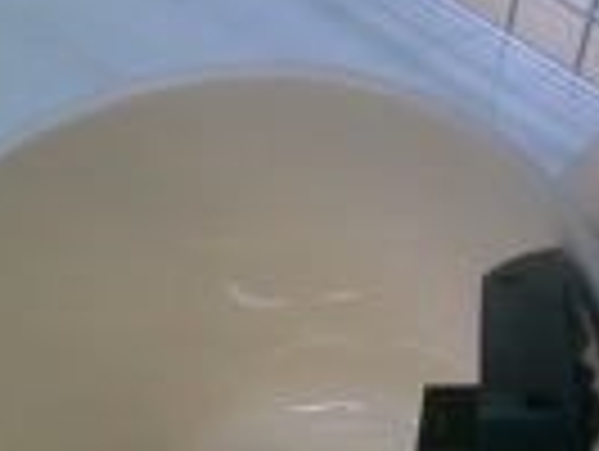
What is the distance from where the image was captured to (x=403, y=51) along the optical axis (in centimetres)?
28.2

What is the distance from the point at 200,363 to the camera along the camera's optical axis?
182 millimetres

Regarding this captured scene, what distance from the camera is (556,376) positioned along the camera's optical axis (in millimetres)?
80

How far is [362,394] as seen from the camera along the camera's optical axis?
0.184 m

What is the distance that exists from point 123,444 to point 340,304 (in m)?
0.044

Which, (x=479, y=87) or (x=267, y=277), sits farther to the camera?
(x=479, y=87)

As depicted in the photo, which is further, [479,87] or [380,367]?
[479,87]

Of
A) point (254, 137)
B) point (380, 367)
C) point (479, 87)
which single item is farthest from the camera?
point (479, 87)

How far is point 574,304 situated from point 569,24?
22.5 cm

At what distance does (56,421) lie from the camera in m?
0.166

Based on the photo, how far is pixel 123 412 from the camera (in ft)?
0.579

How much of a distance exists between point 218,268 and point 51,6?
0.147 m

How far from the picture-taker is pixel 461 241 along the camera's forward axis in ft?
0.496

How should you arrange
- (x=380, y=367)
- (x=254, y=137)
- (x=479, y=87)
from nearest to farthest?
(x=254, y=137) → (x=380, y=367) → (x=479, y=87)

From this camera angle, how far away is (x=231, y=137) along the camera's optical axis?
15.8 cm

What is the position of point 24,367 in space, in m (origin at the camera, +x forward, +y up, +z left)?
(0.156, -0.021, 0.040)

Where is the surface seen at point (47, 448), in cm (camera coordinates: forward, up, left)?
(16.4, -3.5, 3.9)

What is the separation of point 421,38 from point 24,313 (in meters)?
0.166

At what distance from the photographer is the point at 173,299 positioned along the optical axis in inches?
6.88

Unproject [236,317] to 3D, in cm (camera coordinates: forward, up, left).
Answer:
(18.0, -1.7, 1.0)

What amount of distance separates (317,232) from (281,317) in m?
0.020

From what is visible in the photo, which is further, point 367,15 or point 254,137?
point 367,15
